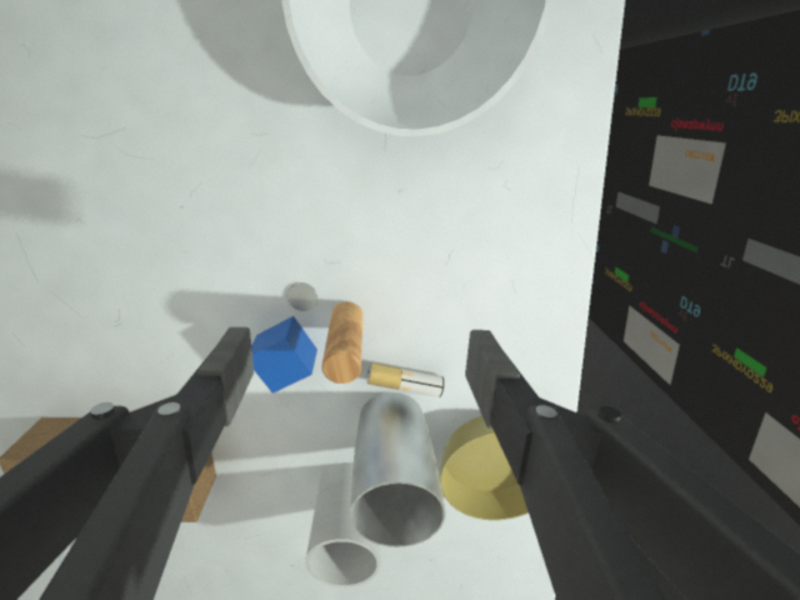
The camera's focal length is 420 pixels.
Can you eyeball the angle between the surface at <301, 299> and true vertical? 90 deg
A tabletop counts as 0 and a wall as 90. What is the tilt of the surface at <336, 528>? 88 deg
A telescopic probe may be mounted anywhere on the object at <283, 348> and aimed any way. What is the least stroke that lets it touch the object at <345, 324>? 20 millimeters
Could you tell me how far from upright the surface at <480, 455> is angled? 90 deg
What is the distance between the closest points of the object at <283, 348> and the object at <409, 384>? 35 millimeters
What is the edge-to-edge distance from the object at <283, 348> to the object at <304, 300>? 6 millimeters
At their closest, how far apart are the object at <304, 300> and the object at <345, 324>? 11 millimeters
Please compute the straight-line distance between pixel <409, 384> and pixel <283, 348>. 86 millimeters
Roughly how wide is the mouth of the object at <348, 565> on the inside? 44 millimeters
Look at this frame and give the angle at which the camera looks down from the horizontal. 65 deg
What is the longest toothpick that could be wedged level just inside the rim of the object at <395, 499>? 50 millimeters
